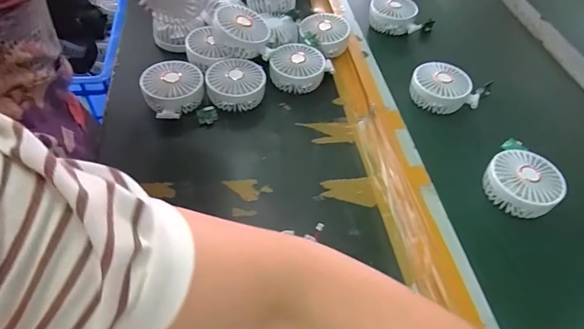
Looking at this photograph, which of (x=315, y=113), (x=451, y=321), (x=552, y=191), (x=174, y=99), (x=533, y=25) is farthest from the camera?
(x=533, y=25)

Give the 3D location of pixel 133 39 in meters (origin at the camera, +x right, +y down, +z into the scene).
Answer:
(-0.291, -0.230, 0.722)

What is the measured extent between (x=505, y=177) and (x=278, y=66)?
1.192 ft

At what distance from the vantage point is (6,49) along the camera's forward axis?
0.39m

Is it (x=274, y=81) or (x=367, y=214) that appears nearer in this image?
(x=367, y=214)

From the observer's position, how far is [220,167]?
52.8cm

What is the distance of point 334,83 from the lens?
670 millimetres

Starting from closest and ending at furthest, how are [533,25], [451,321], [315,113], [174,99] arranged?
[451,321]
[174,99]
[315,113]
[533,25]

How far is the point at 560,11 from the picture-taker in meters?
1.11

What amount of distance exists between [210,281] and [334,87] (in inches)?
20.17

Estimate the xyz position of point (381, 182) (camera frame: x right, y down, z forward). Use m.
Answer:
(0.123, 0.025, 0.538)

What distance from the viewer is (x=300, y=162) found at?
551 millimetres

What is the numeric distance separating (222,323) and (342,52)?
589 mm

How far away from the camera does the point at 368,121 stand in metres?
0.61

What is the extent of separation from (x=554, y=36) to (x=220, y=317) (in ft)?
2.76

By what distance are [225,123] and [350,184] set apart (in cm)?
20.5

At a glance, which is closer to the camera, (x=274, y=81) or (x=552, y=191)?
(x=552, y=191)

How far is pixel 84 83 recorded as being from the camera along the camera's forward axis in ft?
2.20

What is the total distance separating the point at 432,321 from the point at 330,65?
0.52 metres

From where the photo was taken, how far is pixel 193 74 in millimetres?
583

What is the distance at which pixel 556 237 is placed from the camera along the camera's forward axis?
22.88 inches

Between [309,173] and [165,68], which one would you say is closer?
[309,173]

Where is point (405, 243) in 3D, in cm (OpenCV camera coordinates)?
(13.8, 9.5, 47.4)
